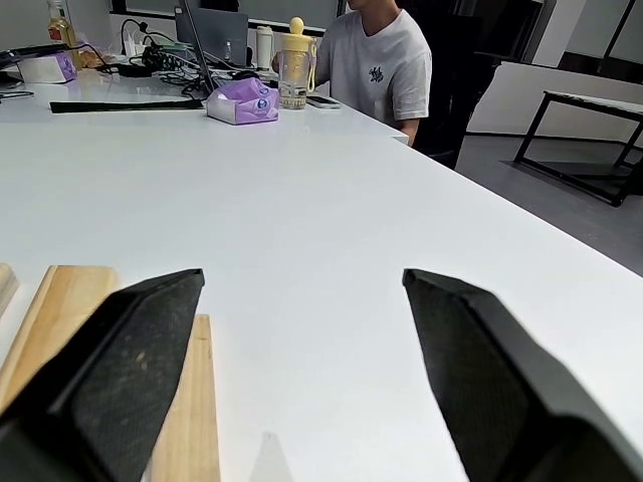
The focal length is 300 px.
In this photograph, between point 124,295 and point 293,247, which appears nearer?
point 124,295

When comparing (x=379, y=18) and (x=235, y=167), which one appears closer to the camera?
(x=235, y=167)

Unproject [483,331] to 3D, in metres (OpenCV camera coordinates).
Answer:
(0.034, 0.015, 0.061)

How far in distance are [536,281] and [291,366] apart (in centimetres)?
22.1

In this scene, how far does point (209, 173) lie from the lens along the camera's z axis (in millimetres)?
384

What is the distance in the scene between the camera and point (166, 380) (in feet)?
0.252

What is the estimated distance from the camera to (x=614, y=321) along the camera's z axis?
224 mm

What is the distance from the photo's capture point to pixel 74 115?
1.774 ft

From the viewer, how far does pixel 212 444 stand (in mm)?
120

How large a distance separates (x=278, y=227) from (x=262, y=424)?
0.602 feet

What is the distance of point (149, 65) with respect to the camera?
1.079 metres

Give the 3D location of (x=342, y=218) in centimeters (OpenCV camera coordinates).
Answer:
(2.7, -4.1, 31.8)

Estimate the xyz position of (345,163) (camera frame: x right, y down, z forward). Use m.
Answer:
(0.045, -0.145, 0.467)

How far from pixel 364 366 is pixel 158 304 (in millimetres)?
129

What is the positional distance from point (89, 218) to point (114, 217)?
19mm

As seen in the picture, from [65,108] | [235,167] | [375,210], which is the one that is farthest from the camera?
[65,108]

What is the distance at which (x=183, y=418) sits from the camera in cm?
12.6

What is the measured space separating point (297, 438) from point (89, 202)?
0.970 feet

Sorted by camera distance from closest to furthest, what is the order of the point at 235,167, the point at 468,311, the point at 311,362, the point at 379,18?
the point at 468,311, the point at 311,362, the point at 235,167, the point at 379,18

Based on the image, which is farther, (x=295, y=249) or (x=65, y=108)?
(x=65, y=108)

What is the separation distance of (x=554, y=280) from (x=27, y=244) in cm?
42.7

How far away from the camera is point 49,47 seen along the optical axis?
76.8 centimetres

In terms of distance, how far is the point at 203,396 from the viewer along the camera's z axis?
0.134 meters
